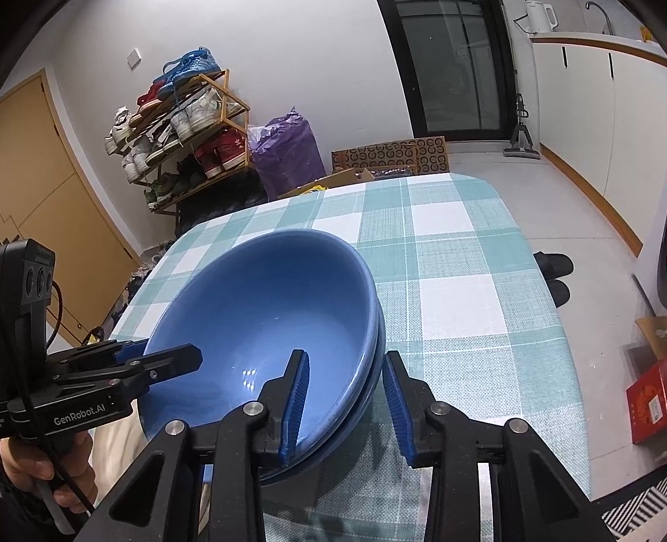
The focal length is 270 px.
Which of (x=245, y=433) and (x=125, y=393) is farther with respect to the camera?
(x=125, y=393)

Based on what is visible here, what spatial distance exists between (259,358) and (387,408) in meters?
0.107

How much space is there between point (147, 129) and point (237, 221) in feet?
3.808

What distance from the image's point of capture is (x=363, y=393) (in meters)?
0.099

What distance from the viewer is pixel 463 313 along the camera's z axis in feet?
0.712

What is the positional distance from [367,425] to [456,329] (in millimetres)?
110

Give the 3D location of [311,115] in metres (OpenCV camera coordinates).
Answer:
(-0.100, -0.669, 1.001)

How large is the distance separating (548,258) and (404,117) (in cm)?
77.5

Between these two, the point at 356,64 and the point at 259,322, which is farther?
the point at 356,64

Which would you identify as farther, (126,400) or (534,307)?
(534,307)

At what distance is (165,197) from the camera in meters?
1.076

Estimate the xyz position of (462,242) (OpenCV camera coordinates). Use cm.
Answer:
(14.9, -3.6, 28.4)

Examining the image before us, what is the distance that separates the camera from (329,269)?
0.581ft

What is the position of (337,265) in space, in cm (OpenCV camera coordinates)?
(0.2, -0.4, 16.8)

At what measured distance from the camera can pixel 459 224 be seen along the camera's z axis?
30.8cm

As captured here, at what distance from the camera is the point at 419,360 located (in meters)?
0.199

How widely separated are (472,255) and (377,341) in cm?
20.9

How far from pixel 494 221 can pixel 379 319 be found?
27.1 centimetres

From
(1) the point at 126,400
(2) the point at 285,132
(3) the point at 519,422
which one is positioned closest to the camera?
(3) the point at 519,422

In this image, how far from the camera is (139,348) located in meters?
0.165

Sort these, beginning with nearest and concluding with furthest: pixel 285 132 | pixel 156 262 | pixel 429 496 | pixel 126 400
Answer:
pixel 126 400
pixel 429 496
pixel 285 132
pixel 156 262

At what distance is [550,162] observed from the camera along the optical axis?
1.210 meters

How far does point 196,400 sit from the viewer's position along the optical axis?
0.160 metres
